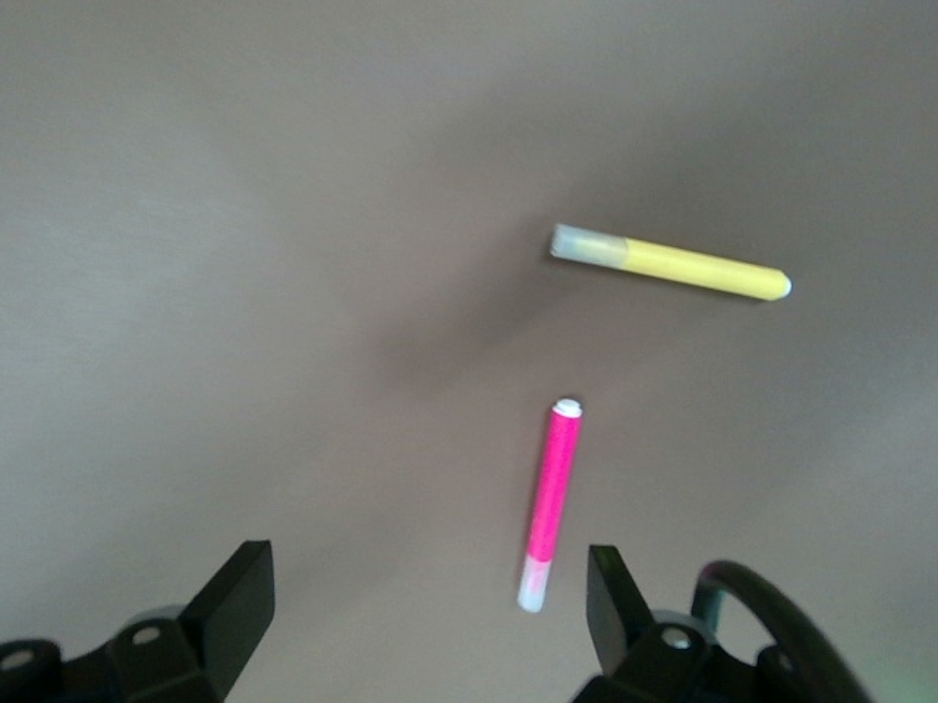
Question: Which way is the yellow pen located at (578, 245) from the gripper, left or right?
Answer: right

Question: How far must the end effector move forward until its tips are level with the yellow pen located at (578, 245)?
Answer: 12.5 cm

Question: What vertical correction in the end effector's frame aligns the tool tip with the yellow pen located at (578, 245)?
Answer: up: 9.9 cm

